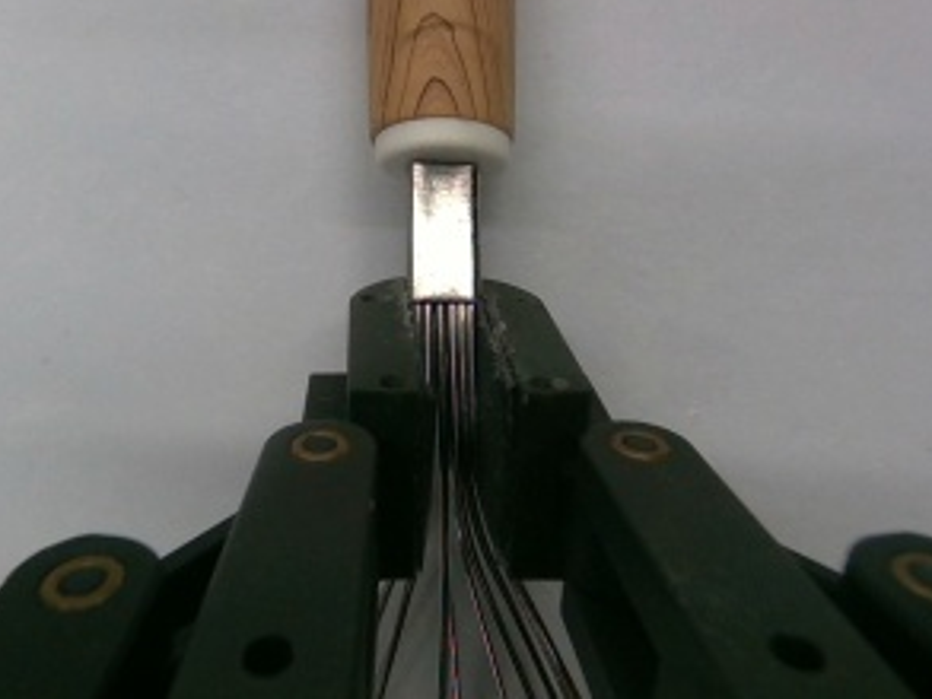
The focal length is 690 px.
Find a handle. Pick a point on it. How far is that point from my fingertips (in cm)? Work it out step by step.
Where the fingertips would meet: pixel (453, 370), depth ≈ 11.2 cm
Handle: pixel (443, 33), depth ≈ 10.5 cm
Forward = object depth - fingertip depth = 10.5 - 11.2 = -0.7 cm
Right of the fingertips ≈ -0.2 cm
Down from the fingertips ≈ -5.2 cm
Straight-line distance = sqrt(forward^2 + right^2 + down^2) = sqrt((-0.7)^2 + (-0.2)^2 + (-5.2)^2) = 5.3 cm
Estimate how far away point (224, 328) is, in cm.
11.7
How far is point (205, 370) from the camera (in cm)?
11.6
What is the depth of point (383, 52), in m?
0.11
